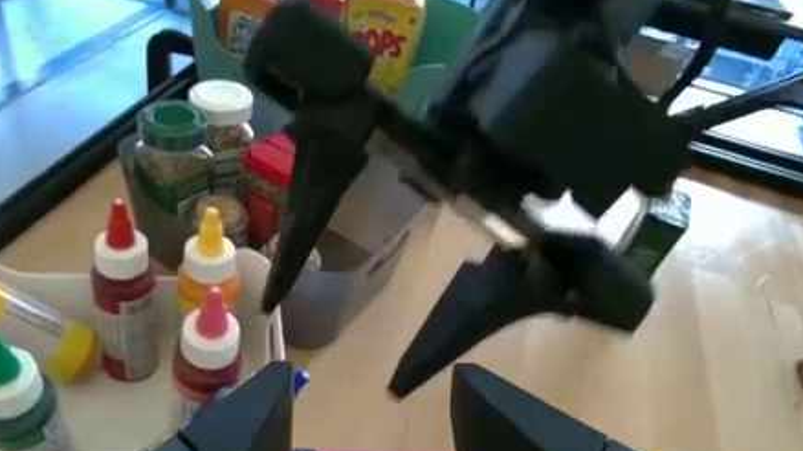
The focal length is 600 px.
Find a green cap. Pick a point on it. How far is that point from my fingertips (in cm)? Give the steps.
Where the fingertips would meet: at (370, 388), depth ≈ 11.0 cm
Green cap: at (173, 123), depth ≈ 39.2 cm
Ahead = object depth − fingertip depth = 39.2 − 11.0 = 28.2 cm
Right of the fingertips ≈ -10.4 cm
Down from the fingertips ≈ -12.6 cm
Straight-line distance = √(ahead² + right² + down²) = √(28.2² + (-10.4)² + (-12.6)²) = 32.6 cm
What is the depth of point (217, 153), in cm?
42.3
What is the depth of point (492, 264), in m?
0.258
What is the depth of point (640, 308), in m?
0.235
